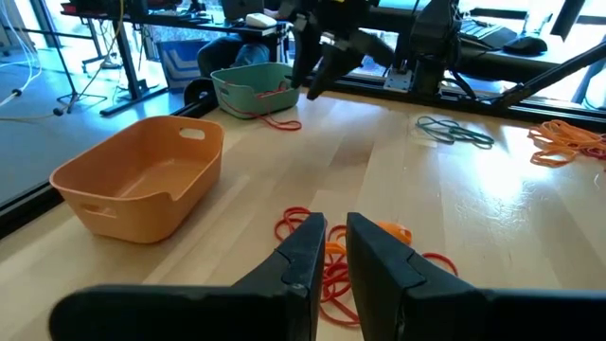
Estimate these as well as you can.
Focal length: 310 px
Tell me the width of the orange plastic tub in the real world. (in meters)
0.150 m

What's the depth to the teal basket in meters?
0.479 m

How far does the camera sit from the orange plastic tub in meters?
0.332 m

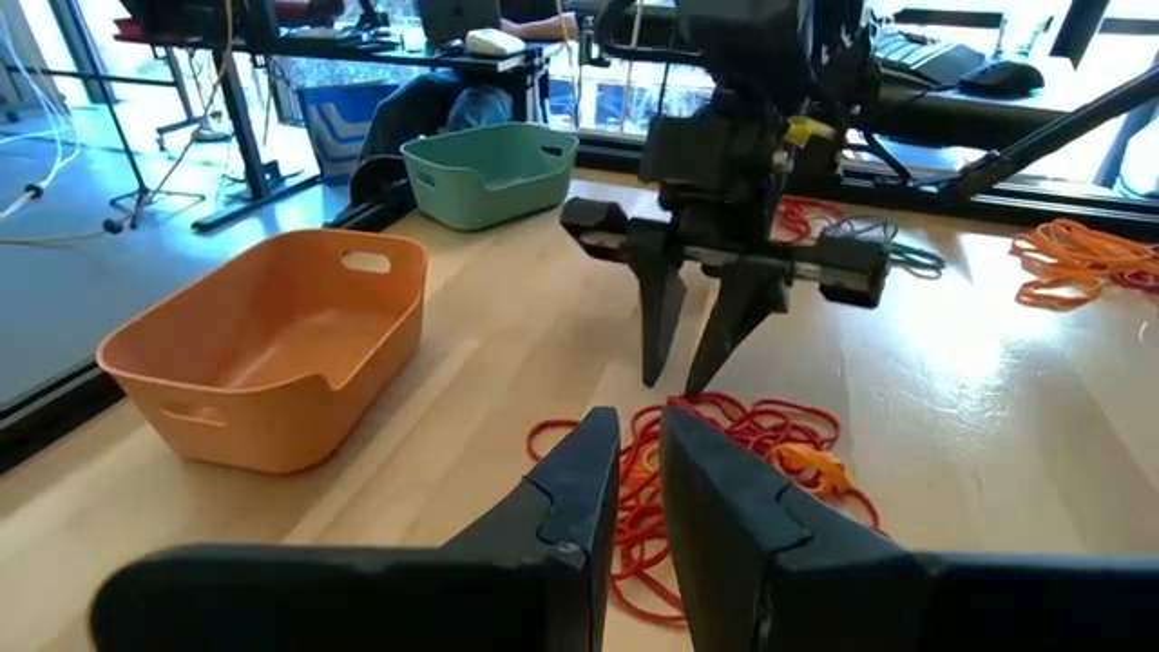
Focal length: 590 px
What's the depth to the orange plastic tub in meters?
0.336 m

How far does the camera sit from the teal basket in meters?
0.616 m

